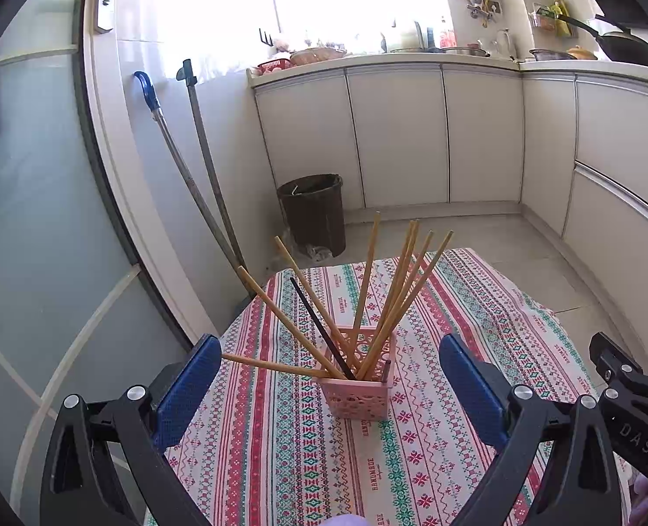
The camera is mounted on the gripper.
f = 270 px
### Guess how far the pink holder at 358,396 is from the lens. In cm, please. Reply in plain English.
The z-distance from the camera to the pink holder at 358,396 is 24.6 centimetres.

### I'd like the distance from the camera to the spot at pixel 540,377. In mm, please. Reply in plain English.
The spot at pixel 540,377 has a depth from the camera of 254 millimetres.

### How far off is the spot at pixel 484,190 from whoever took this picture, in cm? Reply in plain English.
Measured from the camera, the spot at pixel 484,190 is 108.1 centimetres away.

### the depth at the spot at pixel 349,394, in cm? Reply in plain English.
Measured from the camera, the spot at pixel 349,394 is 24.6 centimetres away.

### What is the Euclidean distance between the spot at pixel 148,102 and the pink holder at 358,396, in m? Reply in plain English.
distance from the spot at pixel 148,102 to the pink holder at 358,396 is roughly 0.651 metres

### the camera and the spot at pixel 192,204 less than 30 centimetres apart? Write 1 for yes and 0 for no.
0

